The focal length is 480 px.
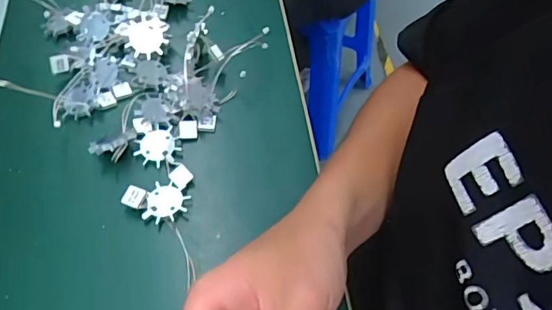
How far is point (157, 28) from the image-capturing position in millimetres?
468

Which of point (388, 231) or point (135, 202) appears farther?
point (135, 202)

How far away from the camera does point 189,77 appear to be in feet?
1.517

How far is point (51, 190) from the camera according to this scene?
1.348ft

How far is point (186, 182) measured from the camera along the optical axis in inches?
15.84

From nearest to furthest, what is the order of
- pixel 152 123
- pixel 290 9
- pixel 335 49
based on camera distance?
pixel 152 123 → pixel 290 9 → pixel 335 49

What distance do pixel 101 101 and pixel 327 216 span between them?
0.272 metres

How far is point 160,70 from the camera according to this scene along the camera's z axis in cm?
46.6

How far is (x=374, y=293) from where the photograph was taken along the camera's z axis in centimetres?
31.6

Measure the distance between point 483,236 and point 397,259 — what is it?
80 mm

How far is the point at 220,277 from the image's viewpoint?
0.800ft

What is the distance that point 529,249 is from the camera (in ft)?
0.751

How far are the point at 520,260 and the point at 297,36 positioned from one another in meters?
0.785

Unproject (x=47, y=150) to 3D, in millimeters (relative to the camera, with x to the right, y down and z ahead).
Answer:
(-197, -4, 417)

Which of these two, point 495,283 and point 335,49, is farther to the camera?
point 335,49

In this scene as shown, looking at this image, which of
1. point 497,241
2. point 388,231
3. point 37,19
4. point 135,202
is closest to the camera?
point 497,241

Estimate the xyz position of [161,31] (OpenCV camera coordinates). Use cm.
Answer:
(-11.1, -11.9, 46.7)

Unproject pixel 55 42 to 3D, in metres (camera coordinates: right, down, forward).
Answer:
(-0.228, -0.117, 0.498)

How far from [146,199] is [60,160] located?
8.9 centimetres

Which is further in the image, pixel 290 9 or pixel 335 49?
pixel 335 49

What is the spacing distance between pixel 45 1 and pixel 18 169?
193 mm

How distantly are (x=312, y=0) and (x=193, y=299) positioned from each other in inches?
29.48

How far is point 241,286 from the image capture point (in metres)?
0.238
